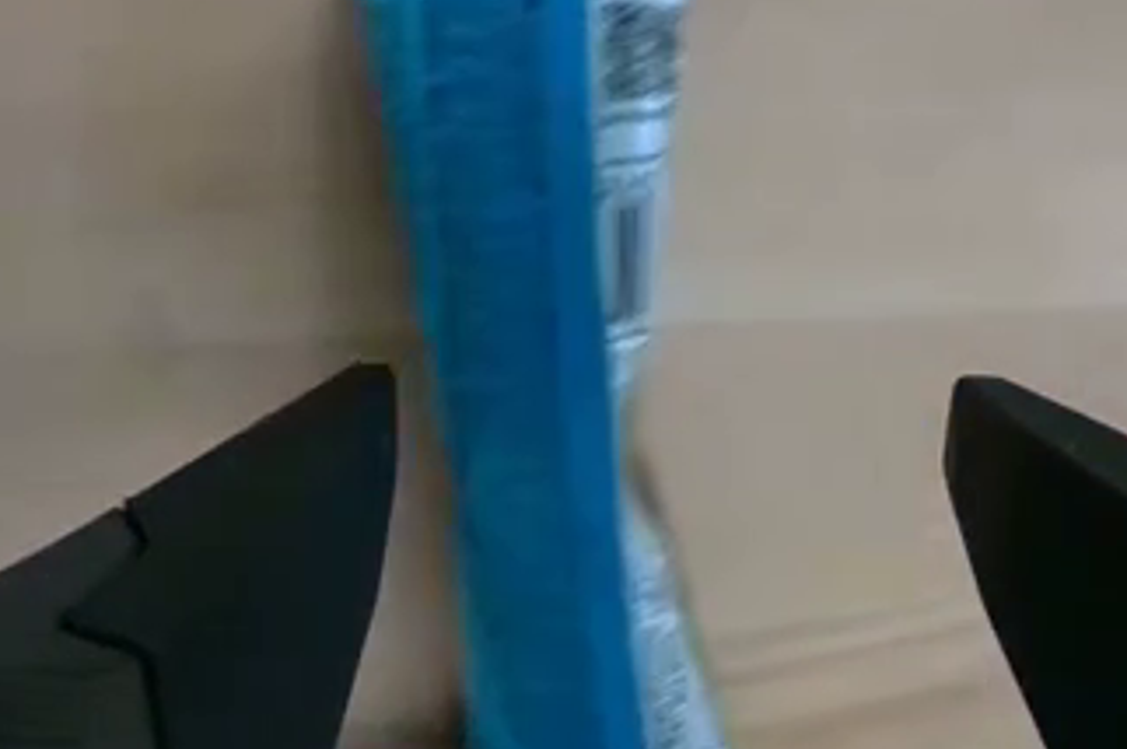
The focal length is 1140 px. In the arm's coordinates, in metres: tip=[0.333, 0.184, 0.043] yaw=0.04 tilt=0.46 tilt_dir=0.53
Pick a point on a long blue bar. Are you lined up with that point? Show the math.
Long blue bar: pixel (512, 295)
Spot straight below the gripper: (621, 387)
Error right in the picture ≈ -0.012 m
Error up in the picture ≈ 0.010 m
Picture right, in the arm's axes = (cos(yaw), sin(yaw)) = (cos(0.04), sin(0.04)) = (0.999, 0.040)
Picture up, in the arm's axes = (-sin(yaw), cos(yaw)) = (-0.040, 0.999)
Move = error right · picture right + error up · picture up = -0.012 · (0.999, 0.040) + 0.010 · (-0.040, 0.999) = (-0.012, 0.010) m
Target = tip + move = (0.333, 0.184) + (-0.012, 0.010) = (0.321, 0.194) m
Distance to move = √((-0.012)² + 0.010²) = 0.016 m
Lined up (within 0.02 m)? 0.016 < 0.02, so yes
